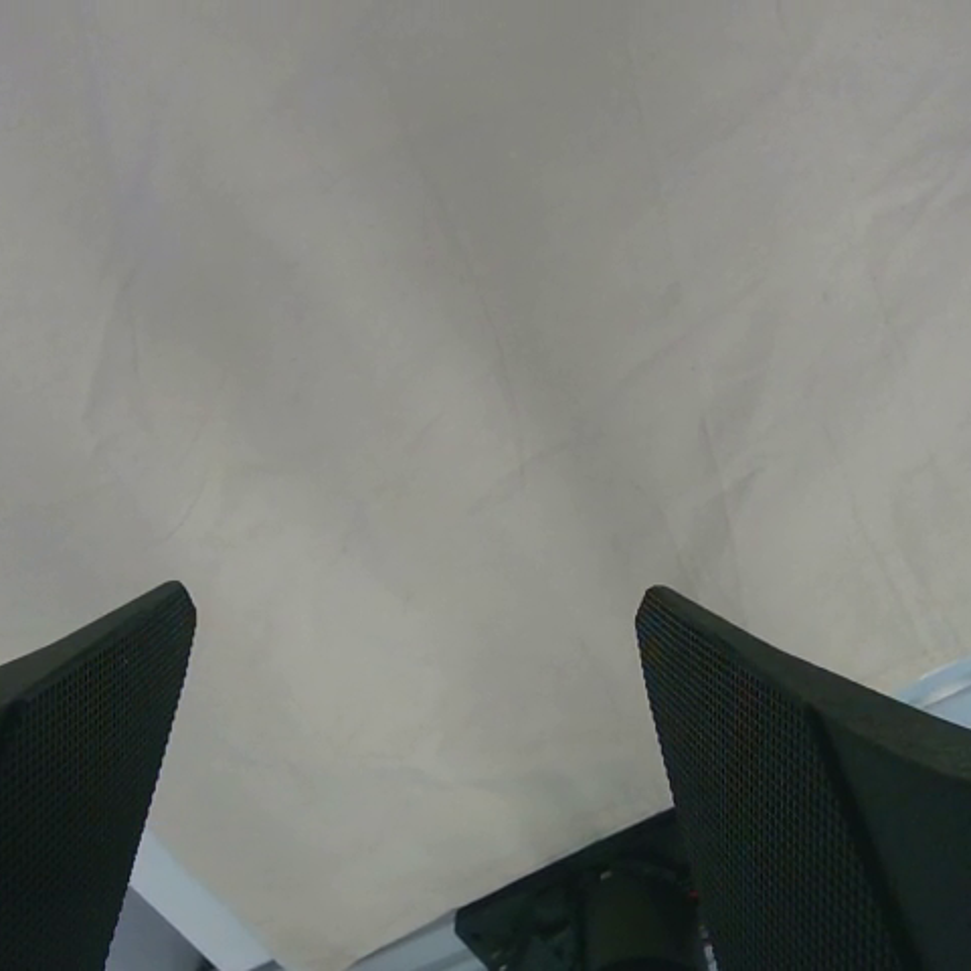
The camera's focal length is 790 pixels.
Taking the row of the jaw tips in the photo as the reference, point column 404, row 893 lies below it.
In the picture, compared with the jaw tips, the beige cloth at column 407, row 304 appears higher.
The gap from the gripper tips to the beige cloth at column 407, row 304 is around 0.207 meters.
